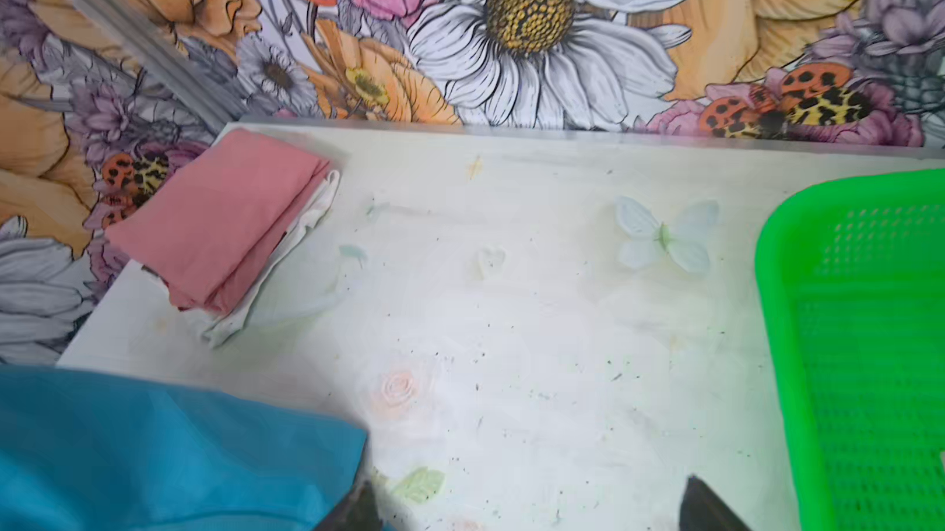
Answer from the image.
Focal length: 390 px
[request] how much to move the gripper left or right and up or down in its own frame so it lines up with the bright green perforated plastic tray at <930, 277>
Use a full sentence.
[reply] The sideways and vertical offset from the gripper's axis to the bright green perforated plastic tray at <930, 277> is 12.6 in to the right and 2.2 in down.
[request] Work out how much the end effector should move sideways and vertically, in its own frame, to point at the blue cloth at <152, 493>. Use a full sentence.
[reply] To line the gripper up with the blue cloth at <152, 493> in its own frame, it should move 9.6 in to the left and 5.6 in down.
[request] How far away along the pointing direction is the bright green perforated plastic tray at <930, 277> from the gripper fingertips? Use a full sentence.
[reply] To be level with the bright green perforated plastic tray at <930, 277>, the gripper must still advance 8.6 in.
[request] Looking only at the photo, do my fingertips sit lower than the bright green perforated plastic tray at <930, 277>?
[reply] Yes.
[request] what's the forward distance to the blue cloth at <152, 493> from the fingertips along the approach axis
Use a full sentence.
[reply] The forward distance from the fingertips along the tool axis to the blue cloth at <152, 493> is 4.0 in.
